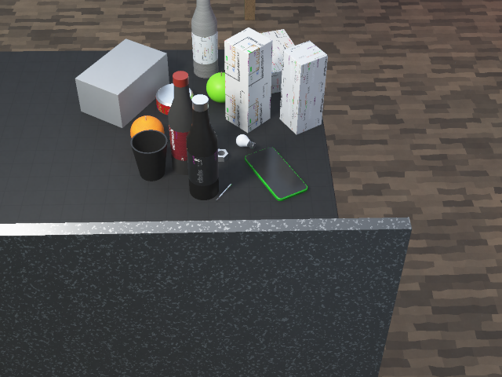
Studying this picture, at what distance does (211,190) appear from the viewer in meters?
1.52

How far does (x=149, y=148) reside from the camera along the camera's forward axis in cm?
157.6

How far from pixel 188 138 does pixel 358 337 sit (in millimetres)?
536

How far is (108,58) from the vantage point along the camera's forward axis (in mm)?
1721

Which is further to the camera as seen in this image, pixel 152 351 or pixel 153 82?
pixel 153 82

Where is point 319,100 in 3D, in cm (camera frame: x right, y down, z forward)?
(15.0, -19.1, 165.1)

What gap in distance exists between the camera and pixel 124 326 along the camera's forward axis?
41.82 inches

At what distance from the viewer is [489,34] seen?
11.172ft

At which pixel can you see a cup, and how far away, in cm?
[150,161], 151.8 cm

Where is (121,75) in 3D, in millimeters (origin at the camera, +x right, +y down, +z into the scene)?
(-287, -249, 1674)

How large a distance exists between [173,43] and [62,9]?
1.991 feet

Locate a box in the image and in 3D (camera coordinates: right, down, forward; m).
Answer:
[303, 86], at (0.110, -0.213, 1.593)

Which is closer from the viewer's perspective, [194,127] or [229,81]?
[194,127]

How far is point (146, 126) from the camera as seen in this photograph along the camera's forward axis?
5.233ft

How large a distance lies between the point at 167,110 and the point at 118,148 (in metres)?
0.15

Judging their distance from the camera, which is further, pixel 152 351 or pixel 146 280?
pixel 152 351

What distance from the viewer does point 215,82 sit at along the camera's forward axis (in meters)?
1.72

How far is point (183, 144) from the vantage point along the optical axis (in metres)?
1.52

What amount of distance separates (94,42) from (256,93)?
189.0 cm
